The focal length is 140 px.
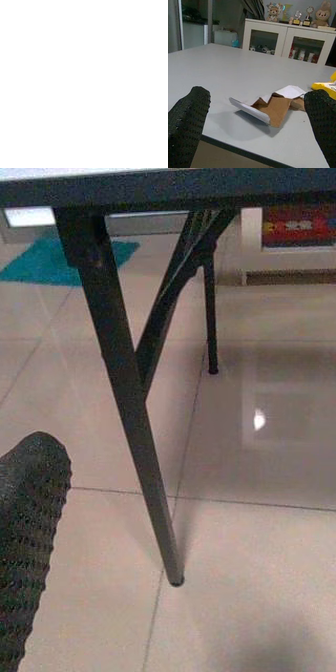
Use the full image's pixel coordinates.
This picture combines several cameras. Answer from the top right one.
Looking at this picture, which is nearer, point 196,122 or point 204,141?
point 196,122

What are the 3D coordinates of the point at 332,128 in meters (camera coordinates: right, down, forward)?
(0.041, 0.022, 0.072)

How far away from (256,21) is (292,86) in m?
0.907

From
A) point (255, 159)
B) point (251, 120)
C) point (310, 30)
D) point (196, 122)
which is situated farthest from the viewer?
point (310, 30)

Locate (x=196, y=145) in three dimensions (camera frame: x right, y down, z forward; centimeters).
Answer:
(-3.0, 3.4, 7.7)

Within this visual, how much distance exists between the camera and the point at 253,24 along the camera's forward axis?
3.837 feet

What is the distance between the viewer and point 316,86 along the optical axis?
0.454 metres

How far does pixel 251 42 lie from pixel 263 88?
35.73 inches

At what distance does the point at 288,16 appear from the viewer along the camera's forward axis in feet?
4.396

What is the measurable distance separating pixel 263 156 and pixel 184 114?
0.195 m

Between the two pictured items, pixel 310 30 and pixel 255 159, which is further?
pixel 310 30

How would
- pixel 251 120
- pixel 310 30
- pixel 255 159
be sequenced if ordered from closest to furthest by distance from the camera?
1. pixel 255 159
2. pixel 251 120
3. pixel 310 30

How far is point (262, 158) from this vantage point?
224mm

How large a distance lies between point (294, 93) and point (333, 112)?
0.320 m

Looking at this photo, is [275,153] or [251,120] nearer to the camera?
[275,153]

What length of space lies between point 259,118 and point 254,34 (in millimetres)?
1086

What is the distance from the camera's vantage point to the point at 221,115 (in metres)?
0.295

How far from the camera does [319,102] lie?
0.278 ft

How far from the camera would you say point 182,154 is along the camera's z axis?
62 mm

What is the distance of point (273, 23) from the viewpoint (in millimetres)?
1130

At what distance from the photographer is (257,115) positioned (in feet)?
0.788

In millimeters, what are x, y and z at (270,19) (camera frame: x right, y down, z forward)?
(180, -622, 1362)

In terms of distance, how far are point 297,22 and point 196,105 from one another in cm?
143.5
